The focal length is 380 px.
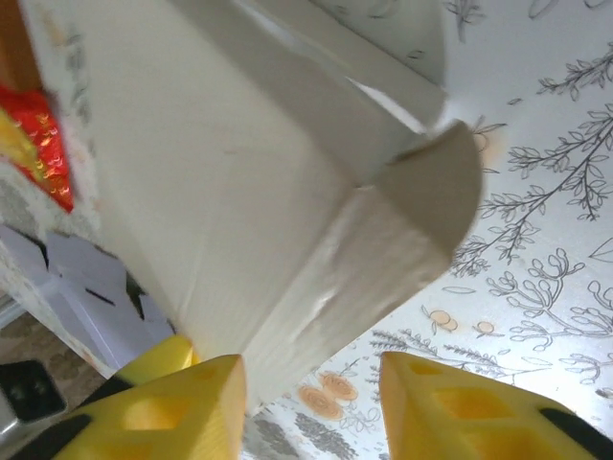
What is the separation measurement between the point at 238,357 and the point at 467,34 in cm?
11.2

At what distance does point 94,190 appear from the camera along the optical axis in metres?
0.29

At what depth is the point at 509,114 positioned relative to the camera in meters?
0.12

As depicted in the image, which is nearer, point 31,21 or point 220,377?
point 220,377

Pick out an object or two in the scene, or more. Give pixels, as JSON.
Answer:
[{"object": "paper box", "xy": [240, 172]}]

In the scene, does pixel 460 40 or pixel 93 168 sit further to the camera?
pixel 93 168

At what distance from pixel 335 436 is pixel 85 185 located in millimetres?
295

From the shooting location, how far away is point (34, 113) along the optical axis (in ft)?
0.81

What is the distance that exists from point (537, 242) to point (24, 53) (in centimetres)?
29.6

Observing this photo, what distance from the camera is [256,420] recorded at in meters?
0.40

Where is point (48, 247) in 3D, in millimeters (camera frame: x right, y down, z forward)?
(-282, 19, 400)

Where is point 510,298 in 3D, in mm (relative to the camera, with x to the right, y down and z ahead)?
(84, 29, 155)

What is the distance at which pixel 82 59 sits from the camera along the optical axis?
212 millimetres

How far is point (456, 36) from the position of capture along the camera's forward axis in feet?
0.37

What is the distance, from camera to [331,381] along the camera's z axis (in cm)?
27.0

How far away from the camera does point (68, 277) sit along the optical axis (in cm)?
41.0

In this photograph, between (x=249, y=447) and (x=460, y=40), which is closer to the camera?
(x=460, y=40)

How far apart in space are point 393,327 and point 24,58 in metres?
0.27
